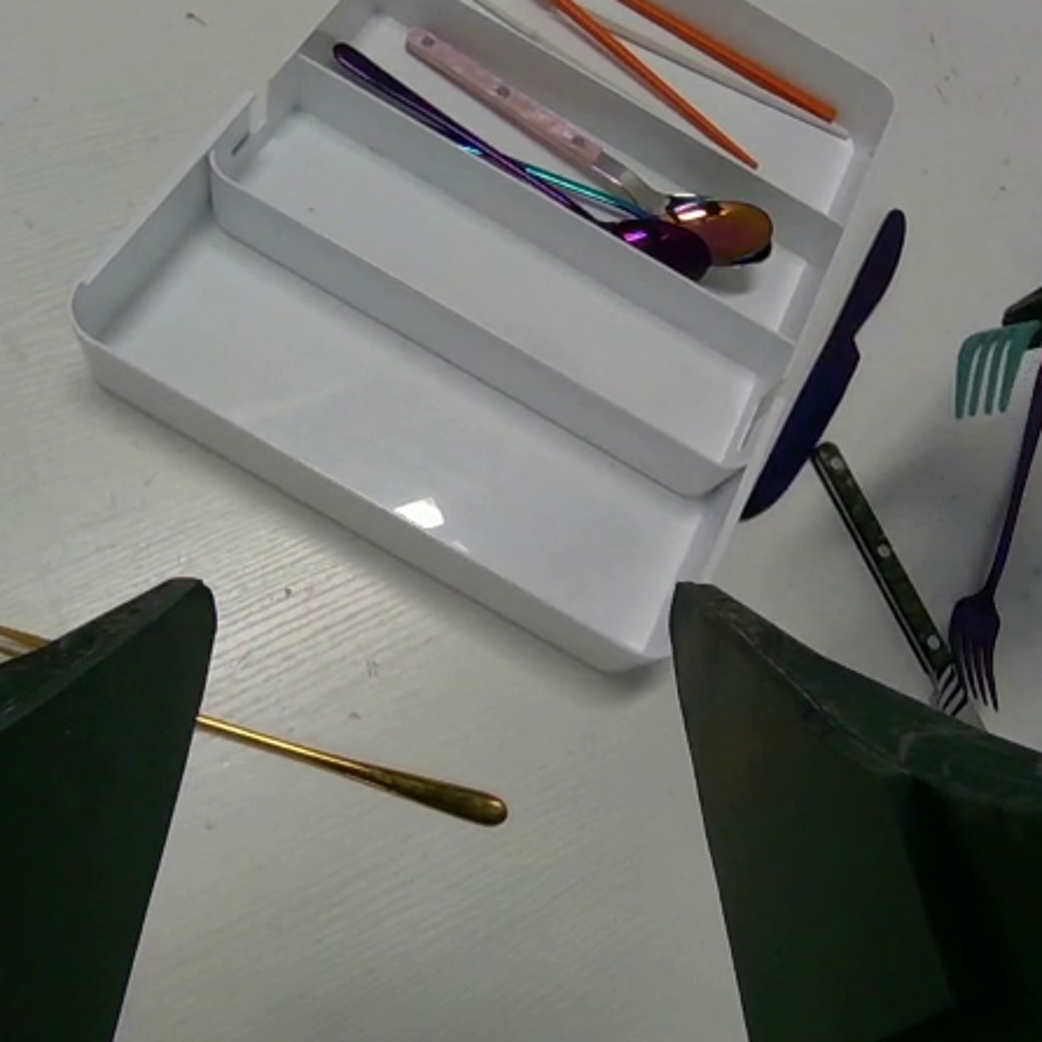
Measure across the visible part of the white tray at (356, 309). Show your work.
Actual size ≈ 27.4 cm
Edges: (252, 96), (772, 391)
Apparent size = √((772 − 252)² + (391 − 96)²) = 598 px
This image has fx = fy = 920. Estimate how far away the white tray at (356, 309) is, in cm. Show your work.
Depth = focal length × actual size / apparent size = 920 × 27.4 / 598 = 42.2 cm
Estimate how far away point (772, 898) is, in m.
0.101
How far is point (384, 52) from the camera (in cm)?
46.2
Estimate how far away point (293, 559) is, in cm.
37.2
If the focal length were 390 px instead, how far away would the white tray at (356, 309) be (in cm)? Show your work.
Depth = focal length × actual size / apparent size = 390 × 27.4 / 598 = 17.9 cm
